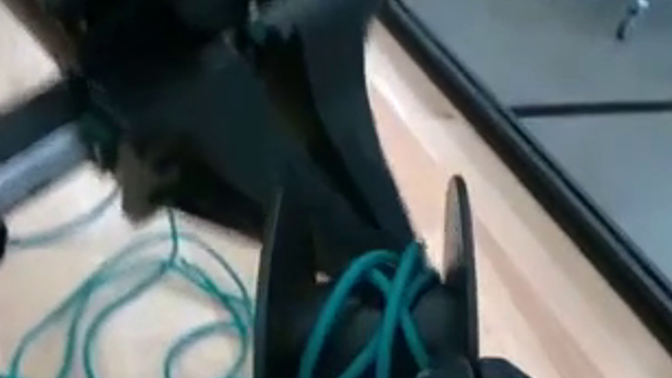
What's the distance from my viewpoint to pixel [200, 33], in cm? Digits only. 16
Could you check which is nearer to the camera, pixel [443, 311] or pixel [145, 49]? pixel [443, 311]
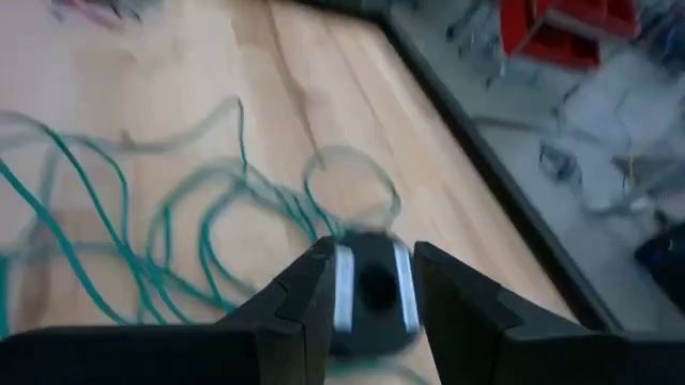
What's the distance from my viewpoint to pixel [655, 160], in cm? Digits only. 298
Could you check which is nearer to the camera, pixel [199, 149] or pixel [628, 210]? pixel [199, 149]
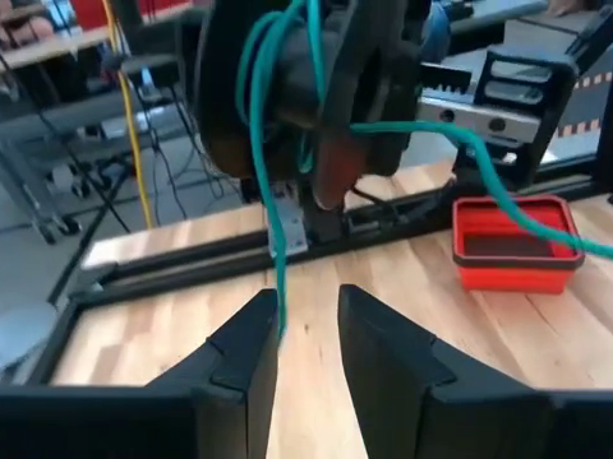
What's the distance from my viewpoint to pixel [100, 32], in cm? Digits only. 157
Could you check which is nearer to the camera, pixel [9, 255] or pixel [551, 362]? pixel [551, 362]
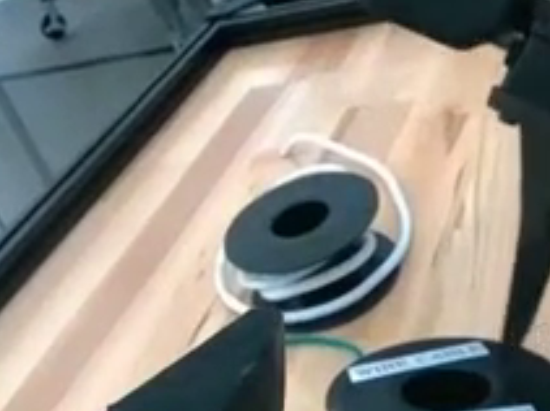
What's the distance from my viewpoint to pixel [499, 107], in cm? Digits only. 21
Could you check which is nearer to the camera, pixel [415, 105] or pixel [491, 217]? pixel [491, 217]
